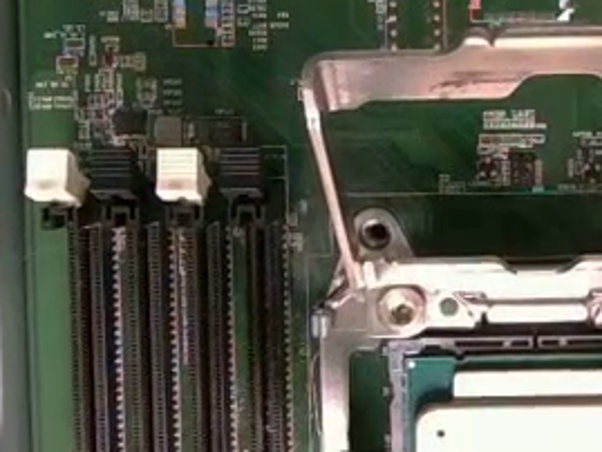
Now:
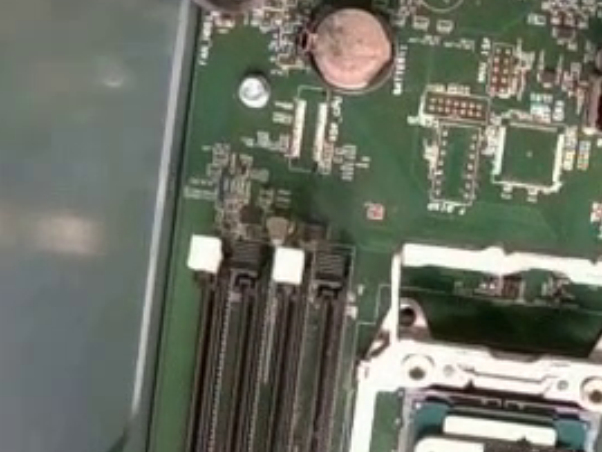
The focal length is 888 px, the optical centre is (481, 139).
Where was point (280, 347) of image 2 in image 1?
[197, 308]
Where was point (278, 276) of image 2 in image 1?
[166, 192]
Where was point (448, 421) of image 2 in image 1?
[459, 381]
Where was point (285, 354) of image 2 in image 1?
[205, 316]
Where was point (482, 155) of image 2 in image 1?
out of view
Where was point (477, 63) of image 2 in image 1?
out of view
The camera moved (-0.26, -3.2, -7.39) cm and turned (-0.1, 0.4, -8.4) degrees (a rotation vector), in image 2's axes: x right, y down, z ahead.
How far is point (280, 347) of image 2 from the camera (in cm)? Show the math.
In image 1: (197, 308)
Lens distortion: small
Corrected for the turn = (197, 308) rotated by (0.1, -0.4, 8.4) degrees = (169, 263)
Parallax in x = 169 - 280 = -111 px
Pixels from centre = 169 - 481 = -312 px
Depth = (focal length * move right - pixels from centre * move ahead) / parallax = (888 * (-0.26) - (-312) * (-7.39)) / (-111) = (-230.88 - 2305.68) / (-111) = -2536.56 / (-111) = 22.9 cm
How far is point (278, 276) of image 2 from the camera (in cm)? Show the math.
In image 1: (166, 192)
Lens distortion: small
Corrected for the turn = (166, 192) rotated by (0.1, -0.4, 8.4) degrees = (155, 143)
Parallax in y = 143 - 276 = -133 px
Pixels from centre = 143 - 139 = 4 px
Depth = (focal length * move down - pixels from centre * move ahead) / parallax = (888 * (-3.2) - 4 * (-7.39)) / (-133) = (-2841.6 - (-29.56)) / (-133) = -2812.04 / (-133) = 21.1 cm
